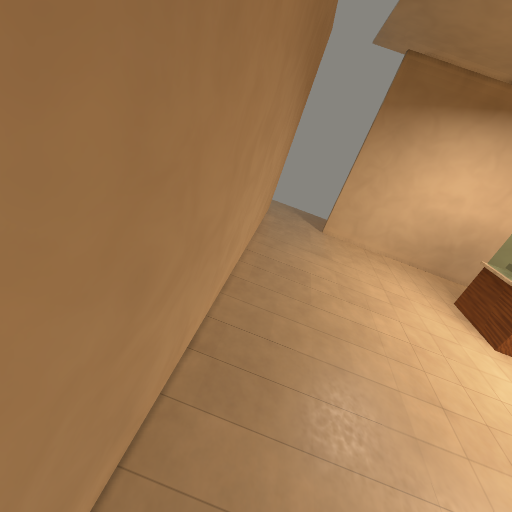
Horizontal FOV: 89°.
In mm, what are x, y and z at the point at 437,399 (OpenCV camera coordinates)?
(1463, 1157, 2097)

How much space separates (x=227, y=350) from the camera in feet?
6.11

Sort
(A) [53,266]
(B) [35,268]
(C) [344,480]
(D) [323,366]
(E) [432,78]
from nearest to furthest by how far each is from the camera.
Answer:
(B) [35,268]
(A) [53,266]
(C) [344,480]
(D) [323,366]
(E) [432,78]

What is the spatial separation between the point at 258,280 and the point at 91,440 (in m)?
2.14

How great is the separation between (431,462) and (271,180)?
3047mm

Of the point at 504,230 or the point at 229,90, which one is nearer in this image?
the point at 229,90

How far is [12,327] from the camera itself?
1.121 ft

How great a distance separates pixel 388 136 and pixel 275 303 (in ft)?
11.59

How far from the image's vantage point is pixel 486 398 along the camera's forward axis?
7.544 feet

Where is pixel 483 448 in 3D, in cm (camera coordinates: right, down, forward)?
(159.2, 134.7, 182.0)

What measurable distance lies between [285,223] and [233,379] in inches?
139.61

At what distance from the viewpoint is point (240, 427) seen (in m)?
1.43

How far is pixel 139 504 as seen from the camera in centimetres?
104.9

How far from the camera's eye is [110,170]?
16.20 inches

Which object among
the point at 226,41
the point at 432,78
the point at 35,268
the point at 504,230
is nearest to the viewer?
the point at 35,268

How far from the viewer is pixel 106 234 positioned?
0.46 metres

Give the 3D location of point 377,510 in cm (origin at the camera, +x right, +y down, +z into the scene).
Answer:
(60.3, 126.4, 129.2)

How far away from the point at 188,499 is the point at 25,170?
4.590 ft

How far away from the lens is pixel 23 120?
263mm

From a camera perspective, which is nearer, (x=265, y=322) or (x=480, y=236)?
(x=265, y=322)

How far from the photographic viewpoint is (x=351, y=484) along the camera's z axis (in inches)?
53.42

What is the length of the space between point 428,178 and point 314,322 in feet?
11.72
